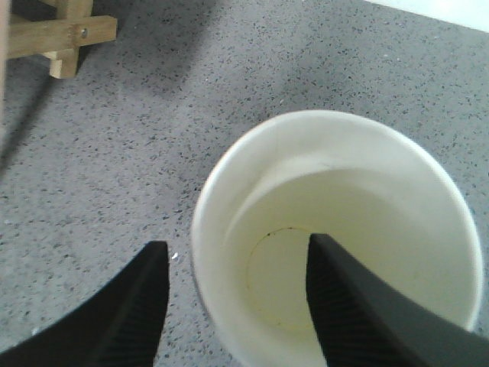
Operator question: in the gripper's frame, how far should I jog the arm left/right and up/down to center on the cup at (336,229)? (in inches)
2.1 in right and 1.2 in down
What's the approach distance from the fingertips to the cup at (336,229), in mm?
approx. 67 mm
